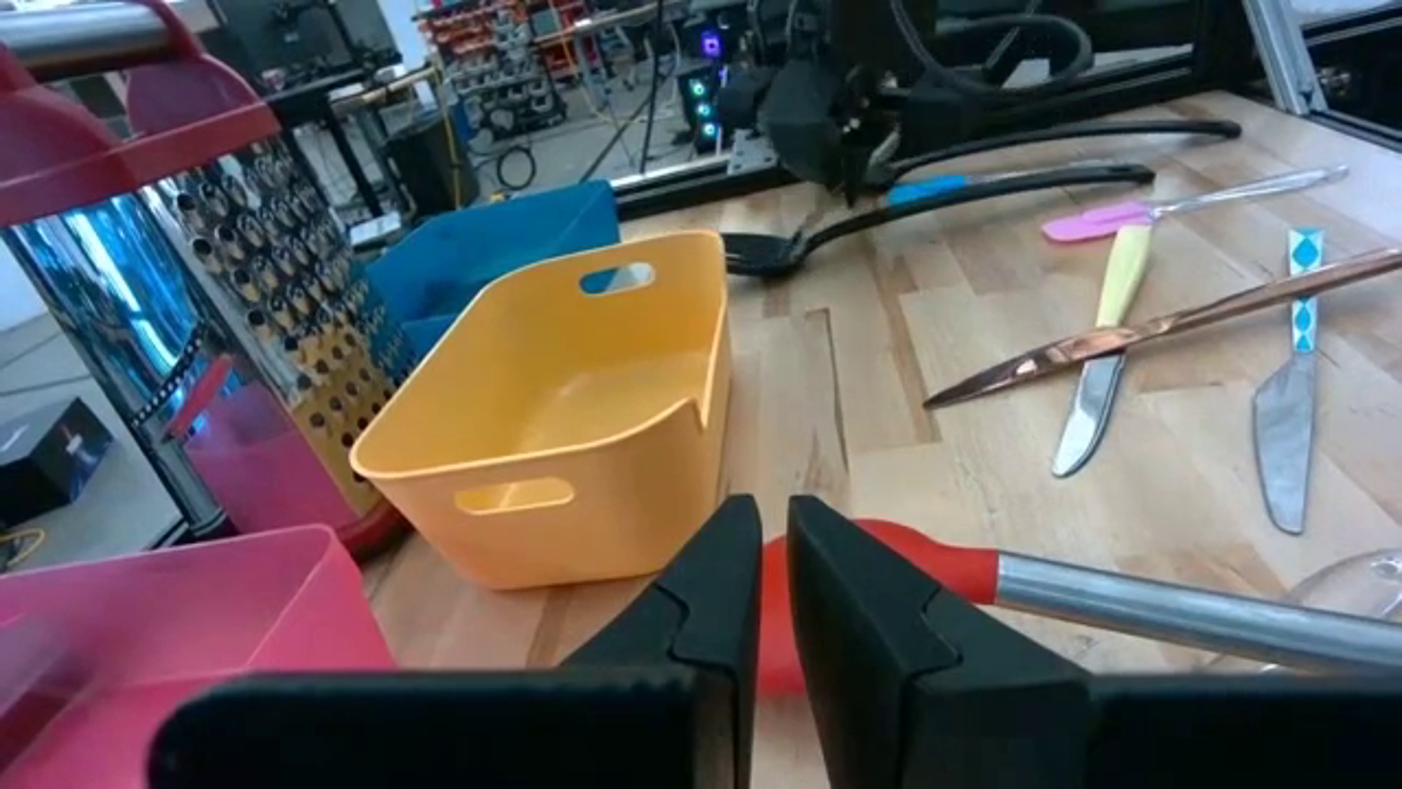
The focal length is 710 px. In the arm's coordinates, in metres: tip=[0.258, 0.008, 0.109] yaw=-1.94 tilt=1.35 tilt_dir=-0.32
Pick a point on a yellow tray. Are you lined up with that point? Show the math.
Yellow tray: pixel (548, 358)
Where the gripper would land, going straight down: below the image
Gap right in the image ≈ -0.139 m
Gap up in the image ≈ 0.301 m
Image right, in the arm's axes = (cos(yaw), sin(yaw)) = (cos(-1.94), sin(-1.94)) = (-0.361, -0.933)
Image up, in the arm's axes = (-sin(yaw), cos(yaw)) = (0.933, -0.361)
Move = gap right × image right + gap up × image up = -0.139 × (-0.361, -0.933) + 0.301 × (0.933, -0.361) = (0.331, 0.021) m
New position = tip + move = (0.258, 0.008) + (0.331, 0.021) = (0.589, 0.029) m
Distance to move = √(0.331² + 0.021²) = 0.332 m
Lined up (within 0.02 m)? 0.332 ≥ 0.02, so no
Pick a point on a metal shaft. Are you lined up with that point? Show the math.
Metal shaft: pixel (1262, 632)
Where the gripper would land, going straight down: below the image
Gap right in the image ≈ 0.111 m
Gap up in the image ≈ 0.038 m
Image right, in the arm's axes = (cos(yaw), sin(yaw)) = (cos(-1.94), sin(-1.94)) = (-0.361, -0.933)
Image up, in the arm's axes = (-sin(yaw), cos(yaw)) = (0.933, -0.361)
Move = gap right × image right + gap up × image up = 0.111 × (-0.361, -0.933) + 0.038 × (0.933, -0.361) = (-0.005, -0.117) m
New position = tip + move = (0.258, 0.008) + (-0.005, -0.117) = (0.253, -0.109) m
Distance to move = √((-0.005)² + (-0.117)²) = 0.117 m
Lined up (within 0.02 m)? 0.117 ≥ 0.02, so no
